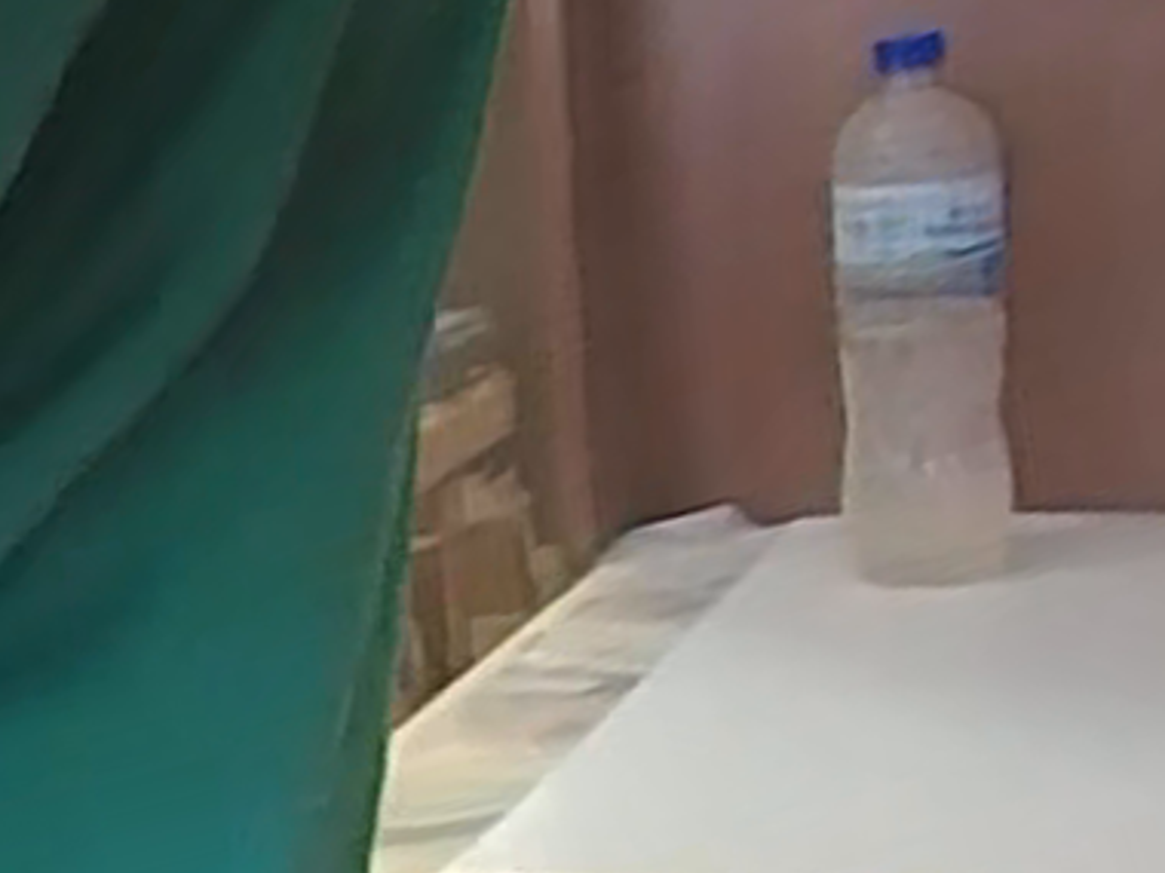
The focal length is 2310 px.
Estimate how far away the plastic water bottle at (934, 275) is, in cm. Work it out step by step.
Endpoints: (913, 32), (927, 585)
Actual size ≈ 26.8 cm
Size in pixels = √((927 − 913)² + (585 − 32)²) = 553 px
Depth = focal length × actual size / size in pixels = 2310 × 26.8 / 553 = 111.9 cm
